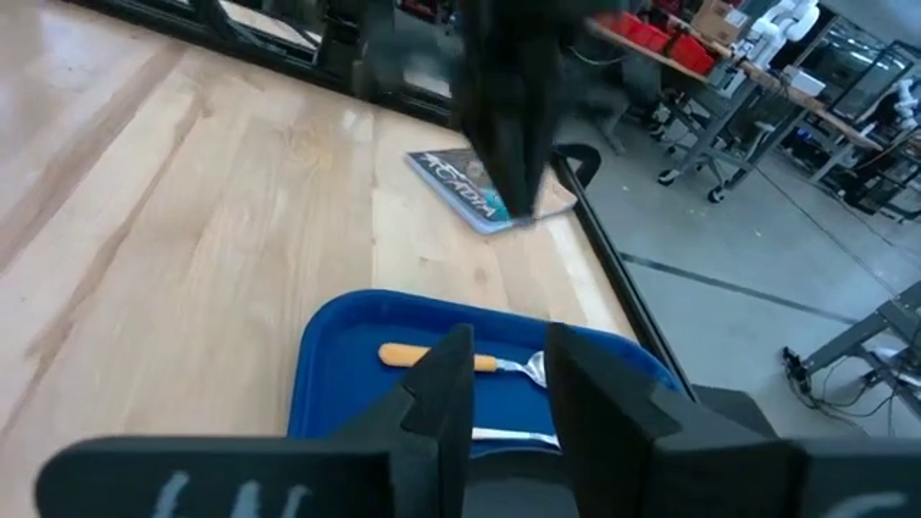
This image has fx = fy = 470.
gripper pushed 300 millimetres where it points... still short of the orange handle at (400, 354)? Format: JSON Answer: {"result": false}
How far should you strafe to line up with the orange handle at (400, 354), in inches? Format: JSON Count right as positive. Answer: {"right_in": -2.3}
